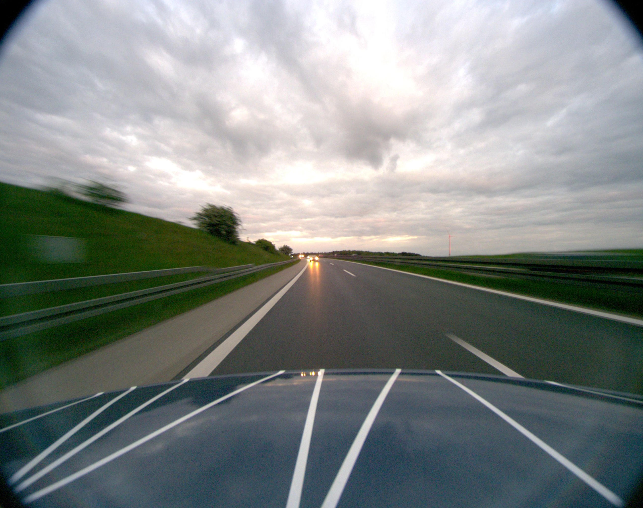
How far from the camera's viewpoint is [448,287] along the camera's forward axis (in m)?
10.1

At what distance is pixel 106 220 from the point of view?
14549 millimetres

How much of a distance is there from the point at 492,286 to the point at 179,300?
1200 cm

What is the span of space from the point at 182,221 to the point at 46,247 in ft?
59.2

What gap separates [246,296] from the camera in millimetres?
9343

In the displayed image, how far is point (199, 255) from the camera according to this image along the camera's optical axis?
737 inches

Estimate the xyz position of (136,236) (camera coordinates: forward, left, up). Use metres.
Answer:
(14.95, 12.34, 1.35)

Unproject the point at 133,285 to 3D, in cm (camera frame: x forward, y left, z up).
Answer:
(531, 445, -68)

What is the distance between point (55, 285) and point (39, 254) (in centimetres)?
197

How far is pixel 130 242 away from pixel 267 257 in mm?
23624

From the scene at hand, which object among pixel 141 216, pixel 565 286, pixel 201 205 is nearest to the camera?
pixel 565 286

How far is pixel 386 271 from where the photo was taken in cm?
1817

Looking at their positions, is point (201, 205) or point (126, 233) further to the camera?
point (201, 205)

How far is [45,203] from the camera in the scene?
39.8ft

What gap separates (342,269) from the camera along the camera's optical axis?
2321cm

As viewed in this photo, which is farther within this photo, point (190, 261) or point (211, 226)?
point (211, 226)

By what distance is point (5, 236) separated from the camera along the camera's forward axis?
792 centimetres

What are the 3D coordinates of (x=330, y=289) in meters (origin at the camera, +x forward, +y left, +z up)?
(10.45, -0.33, -1.54)

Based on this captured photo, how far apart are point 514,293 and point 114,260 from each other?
16757 millimetres

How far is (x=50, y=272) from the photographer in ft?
23.0

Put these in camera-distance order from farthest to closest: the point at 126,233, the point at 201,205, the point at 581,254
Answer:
1. the point at 201,205
2. the point at 581,254
3. the point at 126,233

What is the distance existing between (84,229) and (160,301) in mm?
10093

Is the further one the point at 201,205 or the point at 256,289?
the point at 201,205
